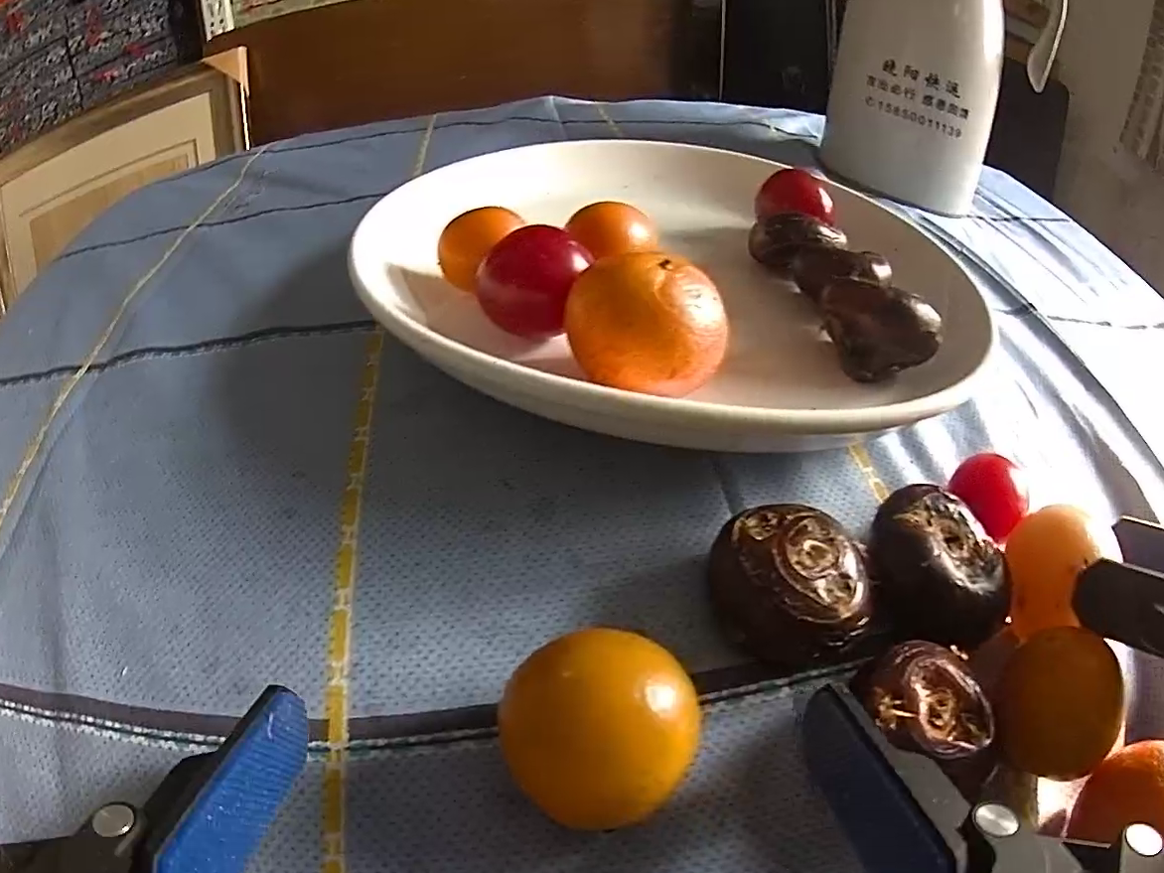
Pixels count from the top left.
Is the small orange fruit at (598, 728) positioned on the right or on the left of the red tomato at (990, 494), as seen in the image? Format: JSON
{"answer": "left"}
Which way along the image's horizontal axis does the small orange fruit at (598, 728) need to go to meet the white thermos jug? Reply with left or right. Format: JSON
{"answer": "right"}
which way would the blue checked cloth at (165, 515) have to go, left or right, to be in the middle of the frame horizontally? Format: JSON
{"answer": "right"}
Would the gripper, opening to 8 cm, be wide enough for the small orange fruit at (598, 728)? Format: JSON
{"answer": true}
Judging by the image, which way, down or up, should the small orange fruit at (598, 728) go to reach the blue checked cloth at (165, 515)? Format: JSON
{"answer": "up"}
